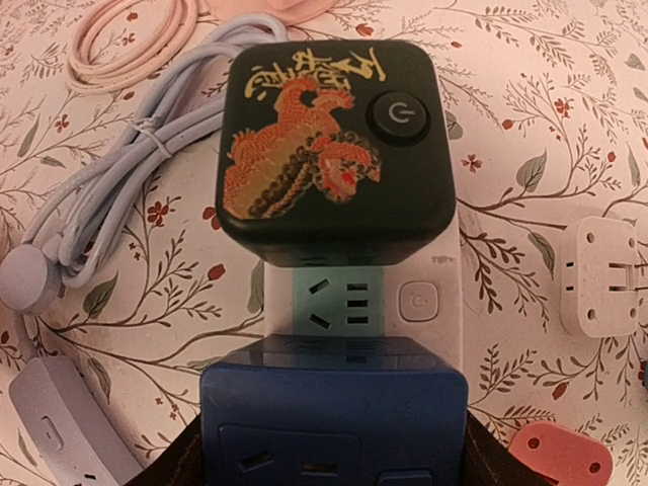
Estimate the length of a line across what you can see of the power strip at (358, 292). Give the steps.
Actual size ~ 7.8 cm
Edge pixels: (264, 292), (462, 292)
Apparent size = 462 - 264 = 198 px
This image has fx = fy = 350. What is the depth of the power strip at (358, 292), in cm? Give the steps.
Distance from the camera = focal length * actual size / apparent size = 350 * 7.8 / 198 = 13.8 cm
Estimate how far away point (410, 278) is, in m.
0.129
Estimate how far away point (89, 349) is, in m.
0.154
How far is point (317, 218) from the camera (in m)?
0.074
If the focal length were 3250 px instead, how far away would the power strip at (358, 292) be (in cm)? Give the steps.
Distance from the camera = focal length * actual size / apparent size = 3250 * 7.8 / 198 = 128.0 cm
